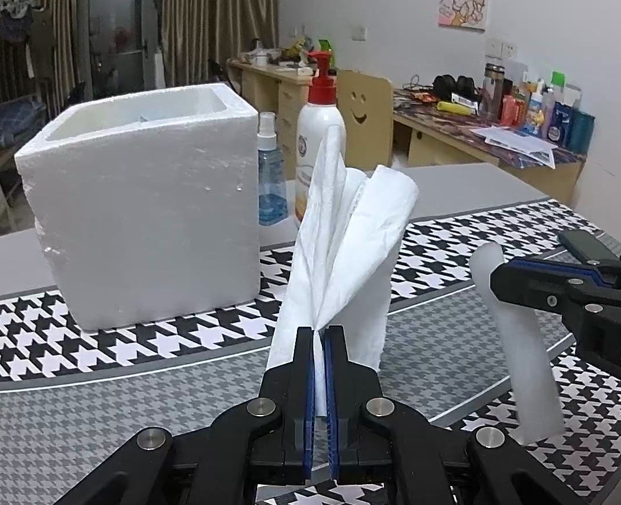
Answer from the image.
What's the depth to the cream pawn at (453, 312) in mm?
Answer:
no cream pawn in view
Can the camera see the folded white tissue right now?
Answer:
yes
how far away is point (566, 415) from the camera in this shot
(in mm)
Answer:
206 millimeters
Measured from the camera, is point (223, 250) farther than the white foam strip?
Answer:
yes
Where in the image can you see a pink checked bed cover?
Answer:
not in view
Where in the image do you see an open-topped white foam box, and how far from the camera (in mm)?
Answer:
(143, 201), 226 millimeters
Does point (482, 314) lie farther from the camera than point (253, 135)?
Answer:
yes
